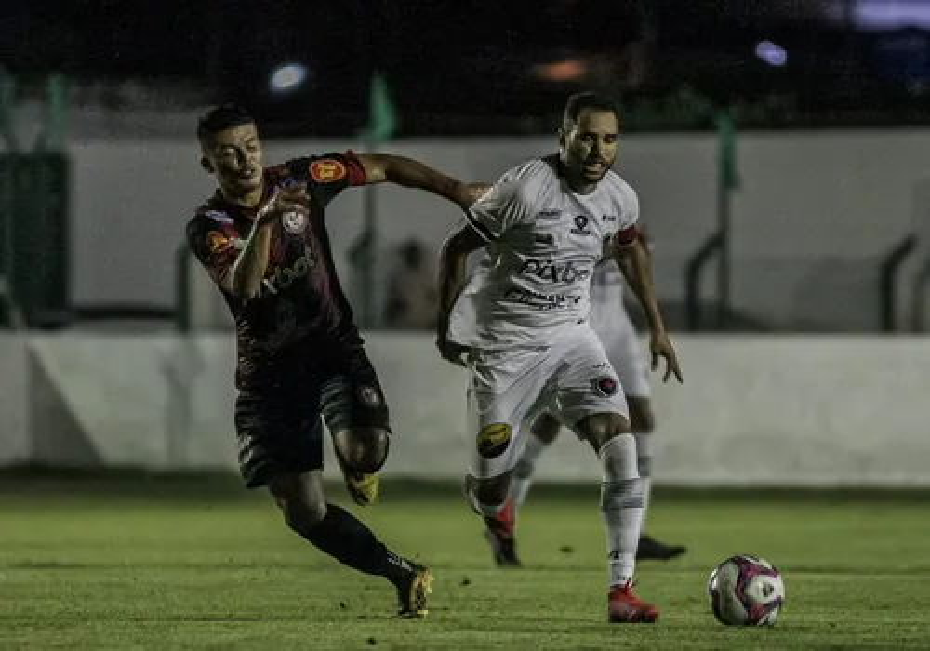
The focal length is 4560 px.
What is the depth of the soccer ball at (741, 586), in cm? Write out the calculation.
Edges: (707, 590), (785, 590)
Real size ≈ 30.9 cm
Size in the image = 785 − 707 = 78 px
Depth = focal length × real size ÷ size in the image = 4560 × 30.9 ÷ 78 = 1806.5 cm
